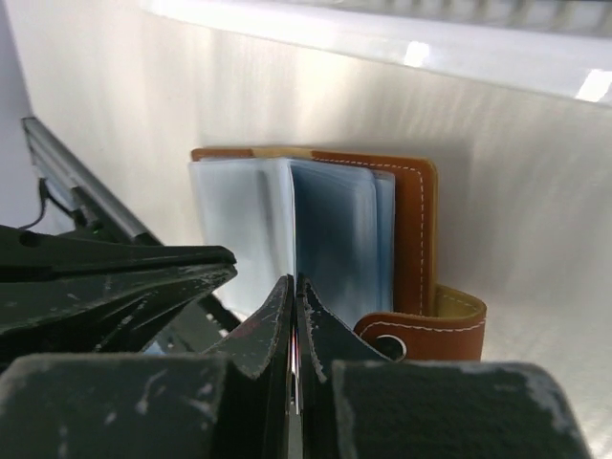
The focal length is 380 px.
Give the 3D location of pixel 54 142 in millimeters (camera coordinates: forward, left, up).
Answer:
(470, 319, 114)

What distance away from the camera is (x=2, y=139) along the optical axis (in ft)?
1.791

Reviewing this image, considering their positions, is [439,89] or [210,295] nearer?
[439,89]

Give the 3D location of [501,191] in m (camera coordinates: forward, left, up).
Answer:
(0.110, -0.058, 0.012)

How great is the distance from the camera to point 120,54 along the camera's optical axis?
26.1 cm

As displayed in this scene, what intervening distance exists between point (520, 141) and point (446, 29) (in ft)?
0.159

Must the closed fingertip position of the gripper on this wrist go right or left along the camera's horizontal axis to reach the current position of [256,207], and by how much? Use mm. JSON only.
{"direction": "left", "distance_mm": 21}

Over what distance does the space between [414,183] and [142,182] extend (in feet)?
0.826

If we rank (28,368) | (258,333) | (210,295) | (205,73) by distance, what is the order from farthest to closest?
(210,295), (205,73), (258,333), (28,368)

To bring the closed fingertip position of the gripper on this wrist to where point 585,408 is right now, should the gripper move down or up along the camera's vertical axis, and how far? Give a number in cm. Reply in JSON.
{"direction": "down", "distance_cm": 3.3}

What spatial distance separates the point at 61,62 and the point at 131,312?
1.036 ft

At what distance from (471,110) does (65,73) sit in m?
0.393

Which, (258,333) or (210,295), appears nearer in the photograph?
(258,333)

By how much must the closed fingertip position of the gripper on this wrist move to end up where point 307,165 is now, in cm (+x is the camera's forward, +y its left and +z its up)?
(0.1, -0.4, 4.7)

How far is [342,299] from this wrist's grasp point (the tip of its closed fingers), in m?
0.022

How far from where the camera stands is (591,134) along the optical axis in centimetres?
9.1

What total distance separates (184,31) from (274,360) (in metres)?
0.193

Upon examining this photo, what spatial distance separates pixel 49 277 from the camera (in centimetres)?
14.2

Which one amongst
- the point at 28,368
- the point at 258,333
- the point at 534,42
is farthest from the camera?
the point at 258,333

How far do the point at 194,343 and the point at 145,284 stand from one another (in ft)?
0.606

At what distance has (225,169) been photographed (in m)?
0.190

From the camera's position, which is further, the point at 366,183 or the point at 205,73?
the point at 205,73

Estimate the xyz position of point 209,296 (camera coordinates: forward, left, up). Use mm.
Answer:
(281, 72, -48)

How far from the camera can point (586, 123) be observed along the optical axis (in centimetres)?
9.1

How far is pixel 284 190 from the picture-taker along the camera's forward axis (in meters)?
0.167

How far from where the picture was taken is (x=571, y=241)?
0.101 meters

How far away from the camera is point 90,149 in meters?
0.374
